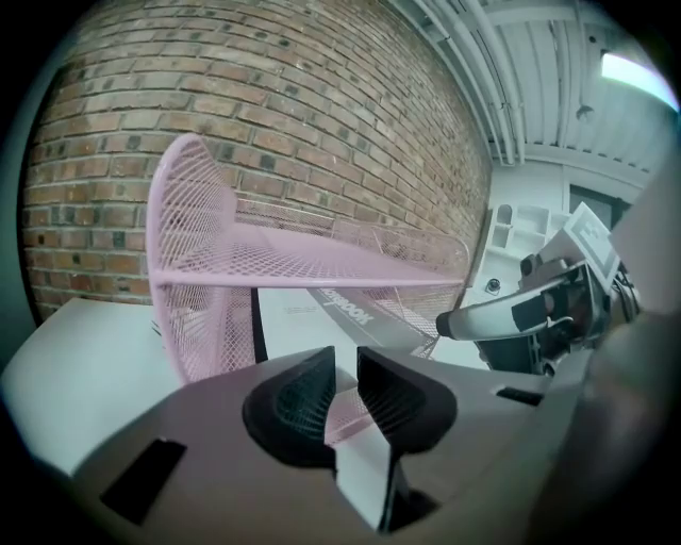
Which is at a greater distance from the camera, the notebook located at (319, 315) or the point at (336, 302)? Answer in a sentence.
Between the notebook located at (319, 315) and the point at (336, 302), the one lying at greater depth is the point at (336, 302).
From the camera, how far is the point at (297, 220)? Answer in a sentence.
The point at (297, 220) lies at roughly 44.1 cm from the camera.
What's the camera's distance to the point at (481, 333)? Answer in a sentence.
The point at (481, 333) appears at a camera distance of 9.1 cm.
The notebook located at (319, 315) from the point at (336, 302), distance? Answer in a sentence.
Measured point to point, the notebook located at (319, 315) and the point at (336, 302) are 4.5 cm apart.
